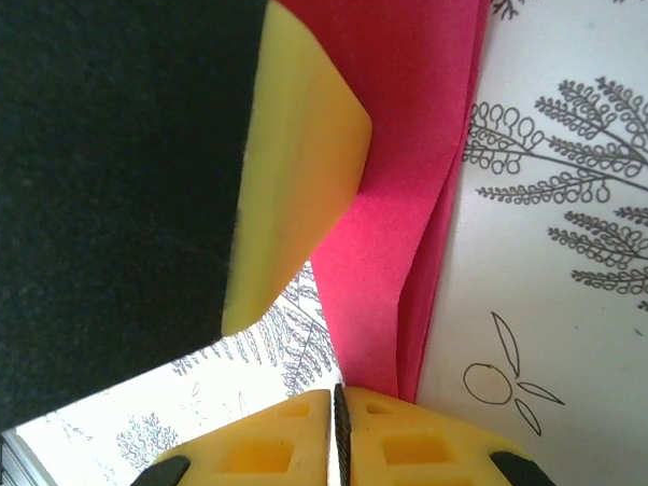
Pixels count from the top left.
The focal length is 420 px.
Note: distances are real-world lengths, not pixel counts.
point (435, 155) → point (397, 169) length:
0.007 m
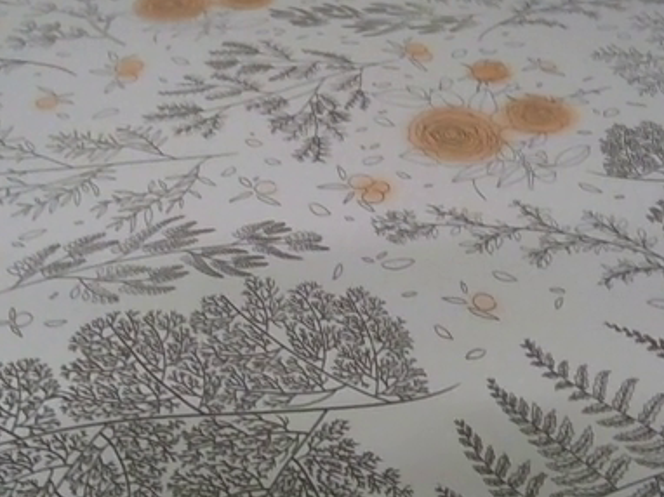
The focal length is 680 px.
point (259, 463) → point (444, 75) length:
0.211 m
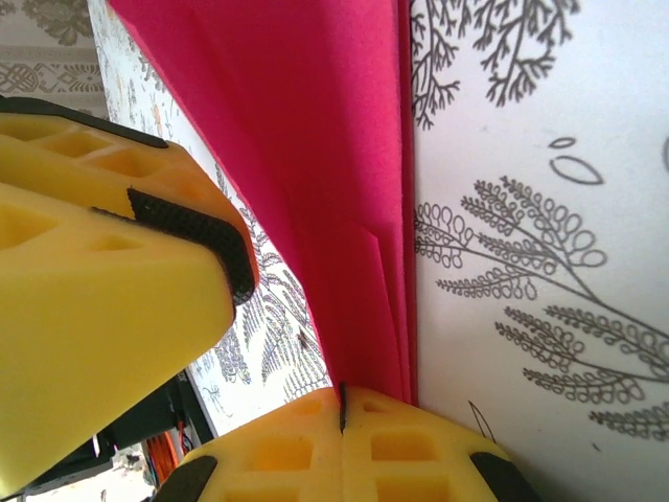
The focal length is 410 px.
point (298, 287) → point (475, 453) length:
0.068 m
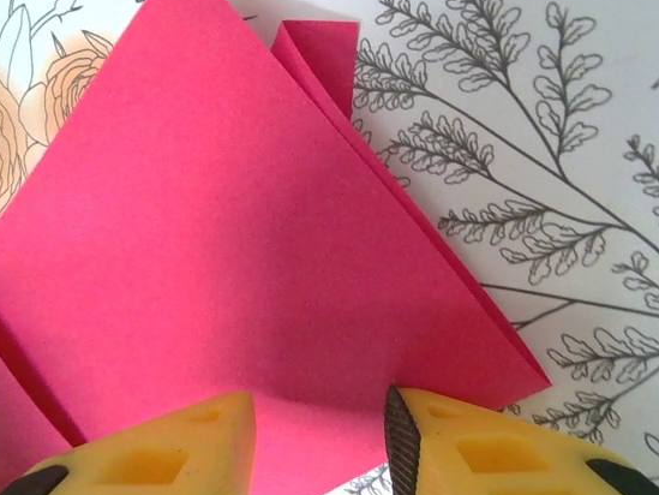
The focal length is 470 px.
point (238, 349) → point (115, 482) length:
0.041 m
